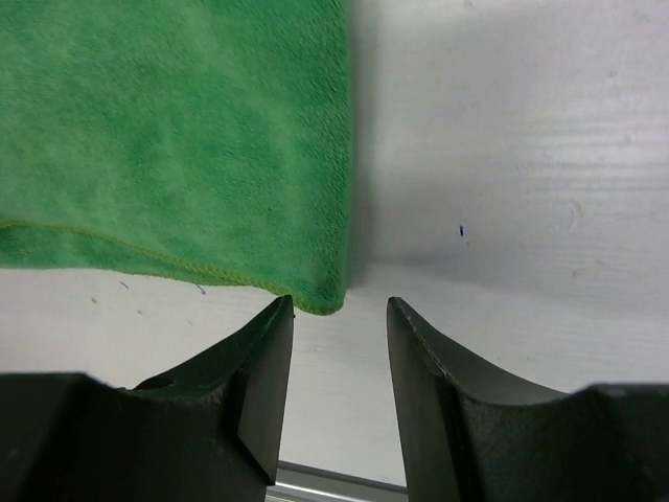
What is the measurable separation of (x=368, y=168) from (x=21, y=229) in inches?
7.65

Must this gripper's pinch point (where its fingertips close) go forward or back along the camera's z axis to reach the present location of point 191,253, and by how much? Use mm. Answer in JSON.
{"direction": "forward", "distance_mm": 29}

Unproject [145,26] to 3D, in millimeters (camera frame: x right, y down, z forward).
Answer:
(-65, -76, 133)

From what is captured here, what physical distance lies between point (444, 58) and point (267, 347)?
101 millimetres

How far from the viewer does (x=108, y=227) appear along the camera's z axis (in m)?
0.18

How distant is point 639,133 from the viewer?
12.1 cm

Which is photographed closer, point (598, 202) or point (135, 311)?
point (598, 202)

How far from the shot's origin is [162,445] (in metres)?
0.05

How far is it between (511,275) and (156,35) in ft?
0.49

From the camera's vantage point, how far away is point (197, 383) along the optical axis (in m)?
0.07

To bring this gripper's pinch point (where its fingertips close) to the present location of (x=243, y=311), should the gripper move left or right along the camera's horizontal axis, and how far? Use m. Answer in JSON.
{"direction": "left", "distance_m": 0.049}

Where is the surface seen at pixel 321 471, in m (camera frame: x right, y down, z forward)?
(-0.013, 0.133, 0.254)

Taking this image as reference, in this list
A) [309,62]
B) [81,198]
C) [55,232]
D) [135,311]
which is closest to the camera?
[309,62]

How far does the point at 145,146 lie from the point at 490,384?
0.15 metres

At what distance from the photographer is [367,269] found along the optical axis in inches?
6.78

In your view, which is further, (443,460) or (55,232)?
(55,232)

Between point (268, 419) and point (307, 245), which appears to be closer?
point (268, 419)

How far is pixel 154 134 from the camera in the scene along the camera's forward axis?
0.15 meters

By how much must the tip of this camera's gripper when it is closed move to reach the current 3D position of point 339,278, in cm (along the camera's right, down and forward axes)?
(0.0, -1.0, 1.1)

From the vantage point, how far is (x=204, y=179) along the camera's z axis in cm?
15.7

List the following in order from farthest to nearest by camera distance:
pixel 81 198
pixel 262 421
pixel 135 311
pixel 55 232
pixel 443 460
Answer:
1. pixel 135 311
2. pixel 55 232
3. pixel 81 198
4. pixel 262 421
5. pixel 443 460

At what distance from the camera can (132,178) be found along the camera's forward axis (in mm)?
166

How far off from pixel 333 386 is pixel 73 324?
0.17 meters

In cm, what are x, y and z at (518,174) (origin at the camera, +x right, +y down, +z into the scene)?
(5.9, -2.8, 13.6)

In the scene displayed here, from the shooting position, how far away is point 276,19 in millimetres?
120

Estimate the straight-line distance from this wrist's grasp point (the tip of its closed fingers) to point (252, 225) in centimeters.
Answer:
4.6

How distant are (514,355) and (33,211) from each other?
9.07 inches
